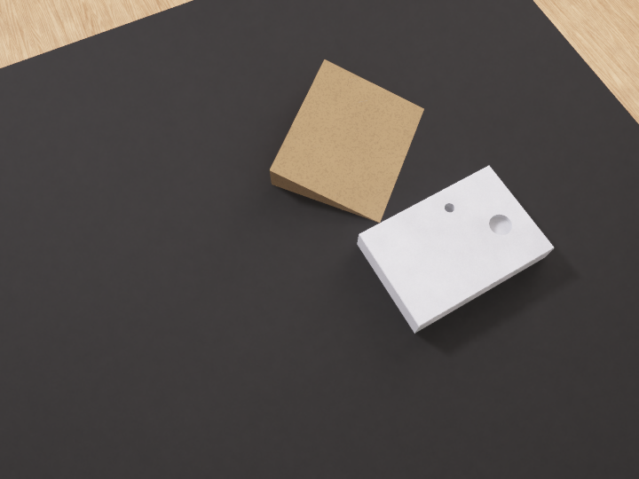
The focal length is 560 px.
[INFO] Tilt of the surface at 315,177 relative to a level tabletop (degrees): 14
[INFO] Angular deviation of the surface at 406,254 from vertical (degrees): 90
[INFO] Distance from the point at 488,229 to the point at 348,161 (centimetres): 11
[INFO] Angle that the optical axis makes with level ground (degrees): 67
